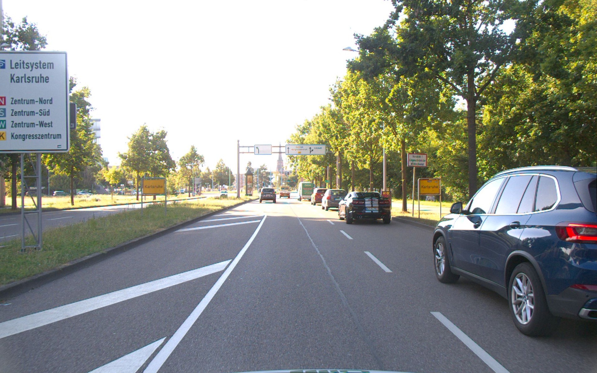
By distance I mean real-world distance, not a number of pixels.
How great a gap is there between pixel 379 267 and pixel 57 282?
18.6 ft

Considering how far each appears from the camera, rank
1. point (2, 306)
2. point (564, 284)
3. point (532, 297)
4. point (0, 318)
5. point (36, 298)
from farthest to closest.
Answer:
1. point (36, 298)
2. point (2, 306)
3. point (0, 318)
4. point (532, 297)
5. point (564, 284)

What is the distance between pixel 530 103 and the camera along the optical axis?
27.4 meters

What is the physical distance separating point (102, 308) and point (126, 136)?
64751 mm

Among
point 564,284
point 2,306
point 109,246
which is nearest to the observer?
point 564,284

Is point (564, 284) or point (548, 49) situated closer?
point (564, 284)

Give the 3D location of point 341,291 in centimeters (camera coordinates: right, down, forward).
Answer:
(58, 155, 757)

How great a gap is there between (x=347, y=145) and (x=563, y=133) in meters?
22.2

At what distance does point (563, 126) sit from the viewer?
84.0 feet

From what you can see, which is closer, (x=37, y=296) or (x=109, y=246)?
(x=37, y=296)

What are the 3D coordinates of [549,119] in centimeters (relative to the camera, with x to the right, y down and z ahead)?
(1366, -340, 2788)

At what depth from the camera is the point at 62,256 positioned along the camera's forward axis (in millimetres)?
9644

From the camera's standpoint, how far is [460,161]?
46490 millimetres

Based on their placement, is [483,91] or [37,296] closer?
[37,296]

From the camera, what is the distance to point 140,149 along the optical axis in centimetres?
6638

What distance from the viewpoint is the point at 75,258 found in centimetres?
960

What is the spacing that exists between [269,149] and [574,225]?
190 ft

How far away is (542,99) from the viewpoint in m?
27.7

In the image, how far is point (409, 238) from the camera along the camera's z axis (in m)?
15.3

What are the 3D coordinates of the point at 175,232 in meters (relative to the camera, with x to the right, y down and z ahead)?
(-4.30, 1.57, 16.82)

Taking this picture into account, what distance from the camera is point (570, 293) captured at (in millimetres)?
4623

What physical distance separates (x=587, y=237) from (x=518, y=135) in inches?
1002

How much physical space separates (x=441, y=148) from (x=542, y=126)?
24.3 metres
